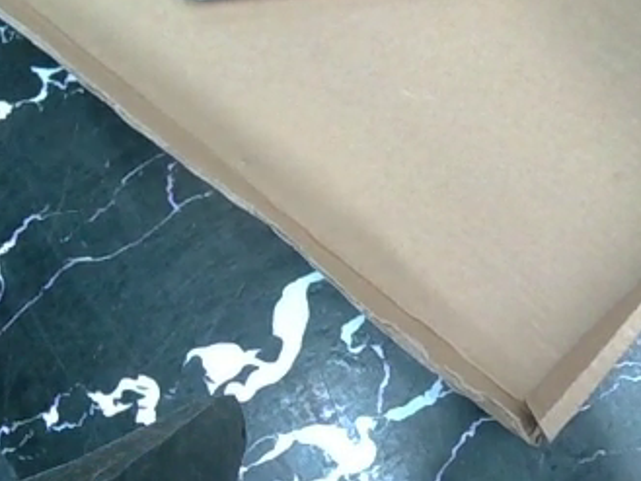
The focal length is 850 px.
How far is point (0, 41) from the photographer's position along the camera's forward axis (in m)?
0.33

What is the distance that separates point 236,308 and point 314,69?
0.08 meters

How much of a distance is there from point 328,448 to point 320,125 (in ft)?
0.35

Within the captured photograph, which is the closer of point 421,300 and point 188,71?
point 421,300

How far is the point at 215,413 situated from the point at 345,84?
17.1cm

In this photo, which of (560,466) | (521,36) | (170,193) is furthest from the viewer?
(170,193)

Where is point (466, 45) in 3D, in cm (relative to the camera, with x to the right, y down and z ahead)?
(4.9, -6.5, 28.3)

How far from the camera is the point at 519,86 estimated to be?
27.6 cm

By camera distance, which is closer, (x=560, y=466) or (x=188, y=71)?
(x=560, y=466)

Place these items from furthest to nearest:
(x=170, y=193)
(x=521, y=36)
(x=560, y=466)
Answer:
1. (x=170, y=193)
2. (x=521, y=36)
3. (x=560, y=466)

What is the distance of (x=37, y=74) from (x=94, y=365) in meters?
0.10

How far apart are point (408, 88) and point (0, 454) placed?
0.18 m

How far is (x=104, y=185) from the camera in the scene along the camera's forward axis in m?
0.31

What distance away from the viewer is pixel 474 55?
0.28 meters

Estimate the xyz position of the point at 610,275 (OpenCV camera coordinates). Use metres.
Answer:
(0.092, 0.011, 0.258)

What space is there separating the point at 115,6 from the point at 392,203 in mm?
119

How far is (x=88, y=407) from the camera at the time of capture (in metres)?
0.30

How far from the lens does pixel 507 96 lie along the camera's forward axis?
0.28 m

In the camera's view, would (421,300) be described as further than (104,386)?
No

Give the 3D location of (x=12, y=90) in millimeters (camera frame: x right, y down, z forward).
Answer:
(-102, -50, 325)

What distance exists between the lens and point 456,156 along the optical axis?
0.28m

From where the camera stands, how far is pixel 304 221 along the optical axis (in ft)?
0.94

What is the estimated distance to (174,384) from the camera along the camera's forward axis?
0.957 feet
